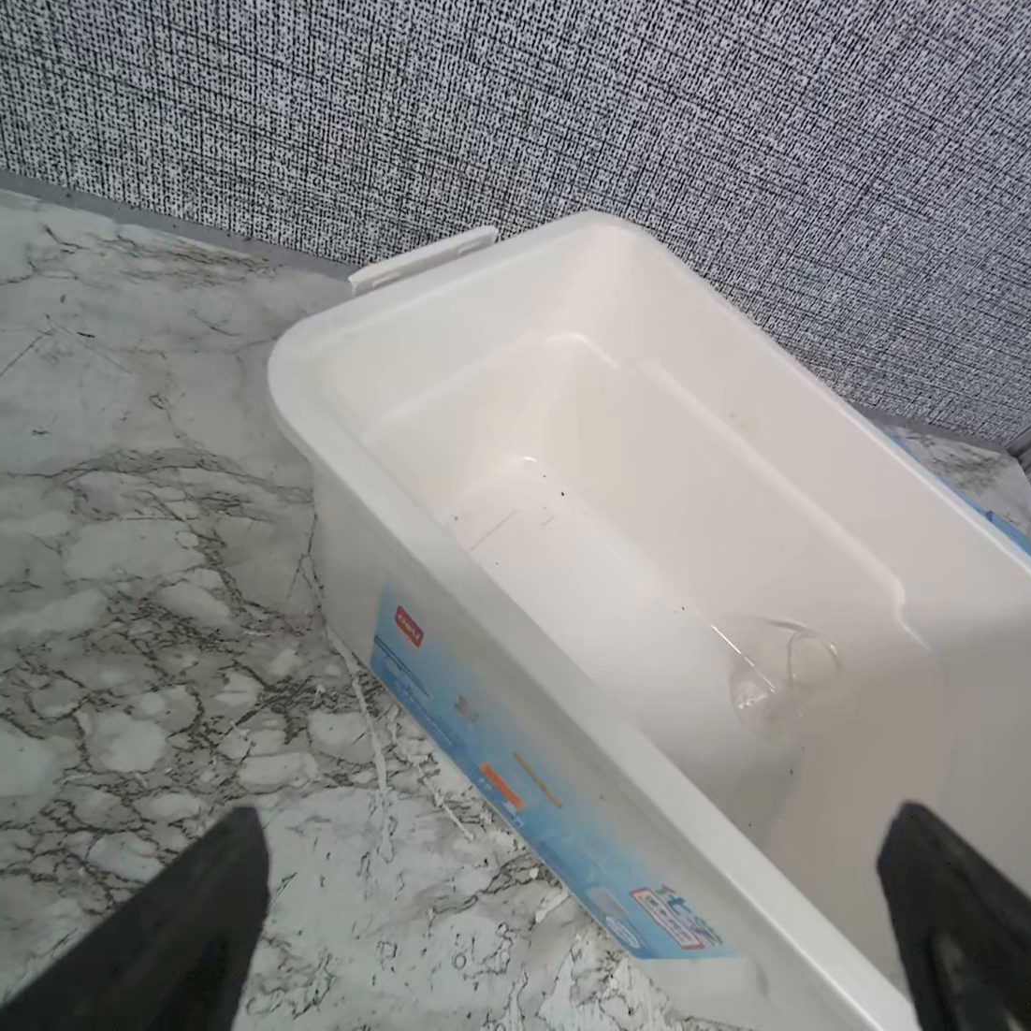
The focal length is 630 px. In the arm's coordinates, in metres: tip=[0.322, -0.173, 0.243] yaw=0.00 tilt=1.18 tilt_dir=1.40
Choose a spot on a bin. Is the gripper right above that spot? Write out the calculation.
Bin: pixel (699, 623)
Spot straight below the gripper: (358, 971)
Gap right in the image ≈ 0.190 m
Gap up in the image ≈ 0.182 m
Image right, in the arm's axes = (cos(yaw), sin(yaw)) = (cos(0.00), sin(0.00)) = (1.000, 0.000)
Image up, in the arm's axes = (-sin(yaw), cos(yaw)) = (0.000, 1.000)
Move = gap right × image right + gap up × image up = 0.190 × (1.000, 0.000) + 0.182 × (0.000, 1.000) = (0.190, 0.182) m
New position = tip + move = (0.322, -0.173) + (0.190, 0.182) = (0.512, 0.009) m
Length of the move = √(0.190² + 0.182²) = 0.263 m
Lined up (within 0.02 m)? 0.263 ≥ 0.02, so no
